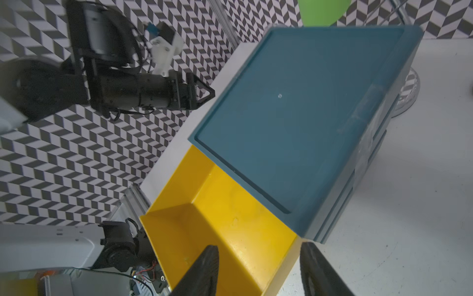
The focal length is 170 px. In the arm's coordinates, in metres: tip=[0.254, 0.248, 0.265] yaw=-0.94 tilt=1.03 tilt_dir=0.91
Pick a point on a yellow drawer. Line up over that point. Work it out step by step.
Yellow drawer: pixel (230, 230)
Going straight down, the gripper lands at: (286, 250)
Error right in the picture: about -0.086 m
Error up in the picture: about 0.025 m
Picture right, in the arm's axes = (cos(yaw), sin(yaw)) = (cos(-0.94), sin(-0.94)) = (0.590, -0.808)
Picture up, in the arm's axes = (-sin(yaw), cos(yaw)) = (0.808, 0.590)
Move = error right * picture right + error up * picture up = -0.086 * (0.590, -0.808) + 0.025 * (0.808, 0.590) = (-0.031, 0.084) m
Target = tip + move = (0.254, 0.248) + (-0.031, 0.084) = (0.223, 0.332) m
Length of the move = sqrt((-0.031)^2 + 0.084^2) = 0.090 m
Lined up already (within 0.02 m)? 0.090 >= 0.02, so no
